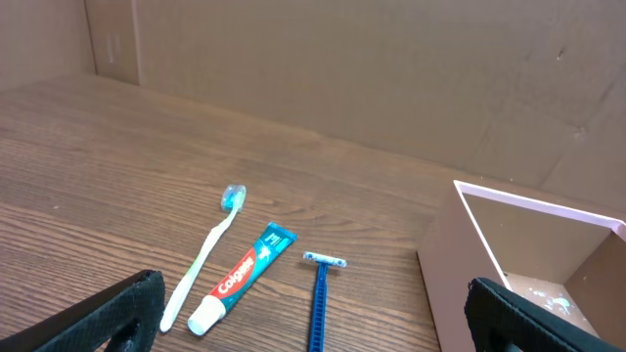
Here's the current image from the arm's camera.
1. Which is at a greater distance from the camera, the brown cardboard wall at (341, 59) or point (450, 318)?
The brown cardboard wall at (341, 59)
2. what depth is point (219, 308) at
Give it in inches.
10 inches
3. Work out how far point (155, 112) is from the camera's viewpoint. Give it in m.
0.55 metres
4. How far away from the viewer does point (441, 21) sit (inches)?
19 inches
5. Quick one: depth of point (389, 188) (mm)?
497 millimetres
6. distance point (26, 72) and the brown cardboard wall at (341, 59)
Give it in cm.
54 centimetres
